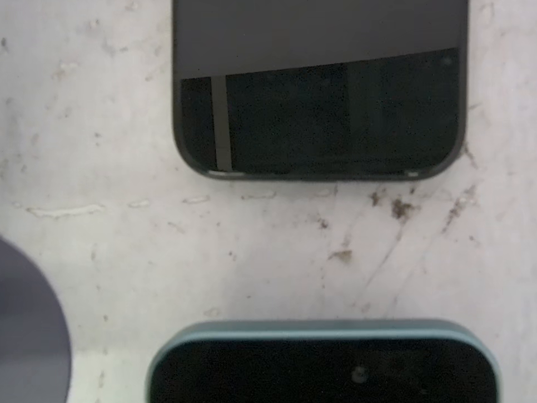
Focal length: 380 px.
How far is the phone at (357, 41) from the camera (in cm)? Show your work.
Actual size: about 7.1 cm
Endpoints: (174, 41), (466, 41)
Size in the image = 466 - 174 = 292 px
Distance from the camera = focal length * actual size / size in the image = 380 * 7.1 / 292 = 9.2 cm
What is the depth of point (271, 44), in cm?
9.2
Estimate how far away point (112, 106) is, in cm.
9.9
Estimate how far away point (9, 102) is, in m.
0.099
